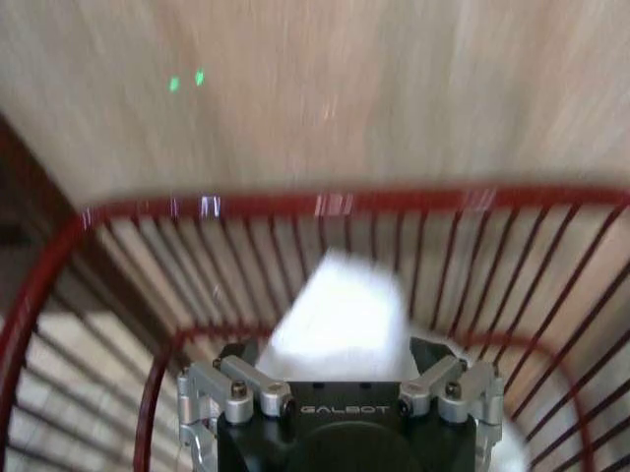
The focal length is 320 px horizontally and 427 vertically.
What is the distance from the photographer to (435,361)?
0.529ft

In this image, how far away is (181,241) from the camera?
28.1 centimetres

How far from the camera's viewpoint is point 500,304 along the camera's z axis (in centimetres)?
29.4

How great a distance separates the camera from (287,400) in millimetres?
126

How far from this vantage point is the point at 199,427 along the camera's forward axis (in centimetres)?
15.0

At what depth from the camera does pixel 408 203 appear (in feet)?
0.69

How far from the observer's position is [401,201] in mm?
212
